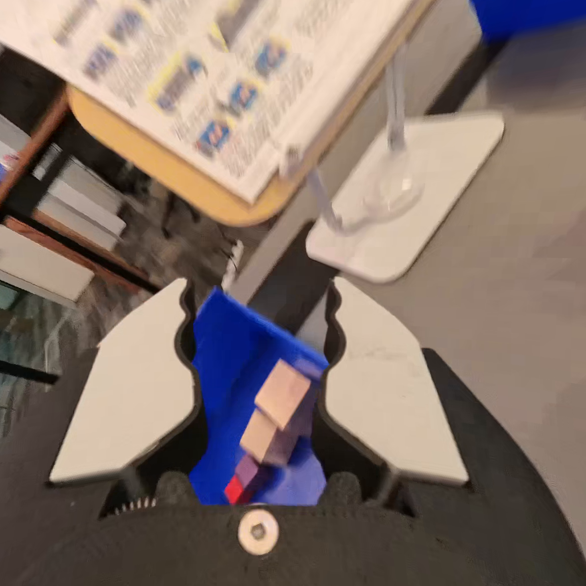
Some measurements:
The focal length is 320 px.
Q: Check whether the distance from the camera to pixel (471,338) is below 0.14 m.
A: No
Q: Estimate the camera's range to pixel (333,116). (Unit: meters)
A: 0.278 m
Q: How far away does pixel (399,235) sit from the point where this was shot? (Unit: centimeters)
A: 39.0 cm
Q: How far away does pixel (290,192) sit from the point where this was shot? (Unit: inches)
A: 11.3 in
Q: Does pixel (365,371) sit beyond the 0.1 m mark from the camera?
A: No
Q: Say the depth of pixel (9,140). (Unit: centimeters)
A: 304.4 cm
